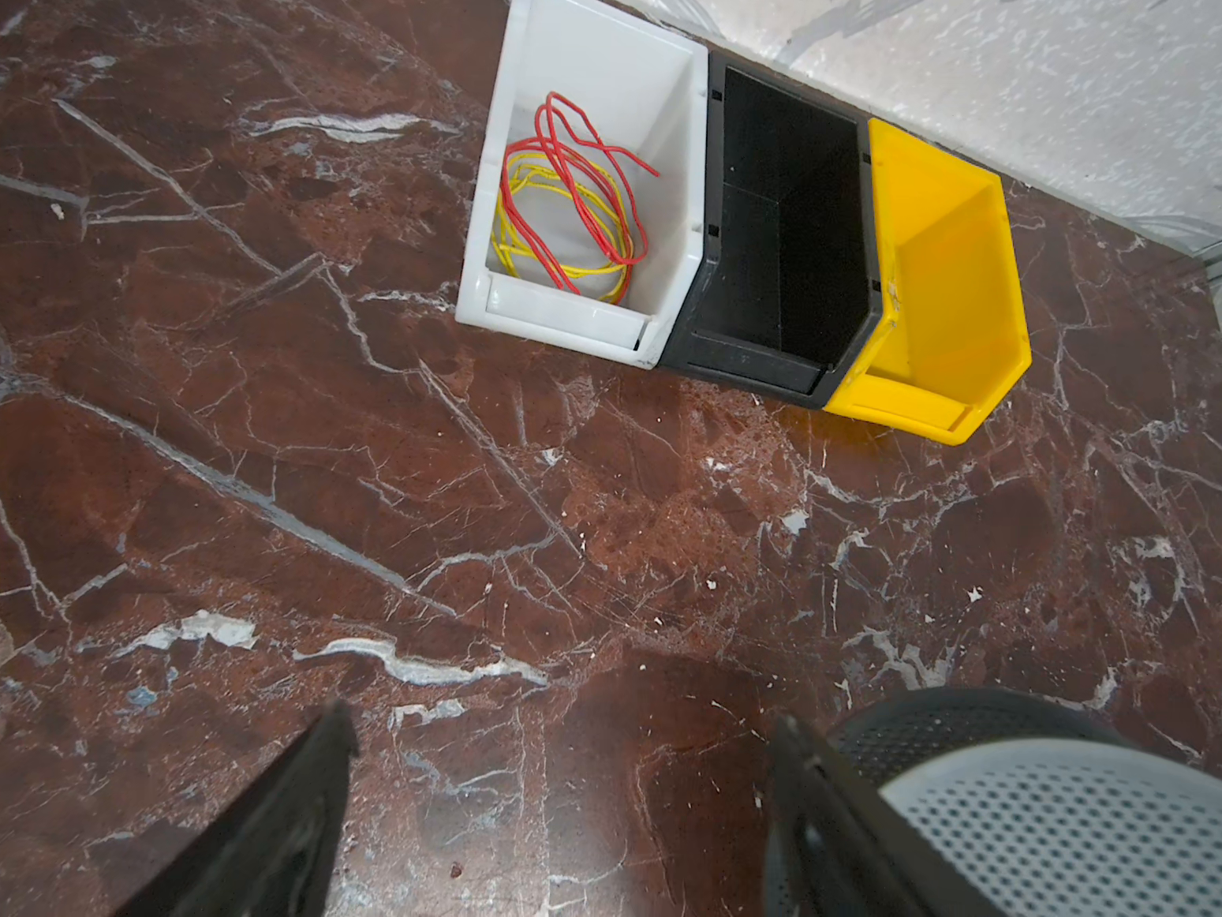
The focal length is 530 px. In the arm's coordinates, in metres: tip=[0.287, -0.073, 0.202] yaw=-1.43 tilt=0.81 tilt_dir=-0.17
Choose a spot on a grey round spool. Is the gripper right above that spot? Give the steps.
Grey round spool: pixel (1084, 829)
Spot straight below the gripper: (437, 662)
Offset right in the picture ≈ 0.208 m
Offset up in the picture ≈ -0.048 m
Picture right, in the arm's axes = (cos(yaw), sin(yaw)) = (cos(-1.43), sin(-1.43)) = (0.140, -0.990)
Picture up, in the arm's axes = (-sin(yaw), cos(yaw)) = (0.990, 0.140)
Move = offset right · picture right + offset up · picture up = 0.208 · (0.140, -0.990) + (-0.048) · (0.990, 0.140) = (-0.018, -0.213) m
Target = tip + move = (0.287, -0.073) + (-0.018, -0.213) = (0.269, -0.286) m
Length of the move = √((-0.018)² + (-0.213)²) = 0.214 m
Lined up (within 0.02 m)? 0.214 ≥ 0.02, so no
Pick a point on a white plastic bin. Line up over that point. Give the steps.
White plastic bin: pixel (579, 50)
Spot straight below the gripper: (437, 662)
Offset right in the picture ≈ 0.060 m
Offset up in the picture ≈ 0.331 m
Picture right, in the arm's axes = (cos(yaw), sin(yaw)) = (cos(-1.43), sin(-1.43)) = (0.140, -0.990)
Picture up, in the arm's axes = (-sin(yaw), cos(yaw)) = (0.990, 0.140)
Move = offset right · picture right + offset up · picture up = 0.060 · (0.140, -0.990) + 0.331 · (0.990, 0.140) = (0.336, -0.013) m
Target = tip + move = (0.287, -0.073) + (0.336, -0.013) = (0.623, -0.086) m
Length of the move = √(0.336² + (-0.013)²) = 0.336 m
Lined up to begin with (within 0.02 m)? 0.336 ≥ 0.02, so no
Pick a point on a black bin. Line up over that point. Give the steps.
Black bin: pixel (779, 316)
Spot straight below the gripper: (437, 662)
Offset right in the picture ≈ 0.233 m
Offset up in the picture ≈ 0.215 m
Picture right, in the arm's axes = (cos(yaw), sin(yaw)) = (cos(-1.43), sin(-1.43)) = (0.140, -0.990)
Picture up, in the arm's axes = (-sin(yaw), cos(yaw)) = (0.990, 0.140)
Move = offset right · picture right + offset up · picture up = 0.233 · (0.140, -0.990) + 0.215 · (0.990, 0.140) = (0.245, -0.201) m
Target = tip + move = (0.287, -0.073) + (0.245, -0.201) = (0.532, -0.274) m
Length of the move = √(0.245² + (-0.201)²) = 0.317 m
Lined up to begin with (within 0.02 m)? 0.317 ≥ 0.02, so no
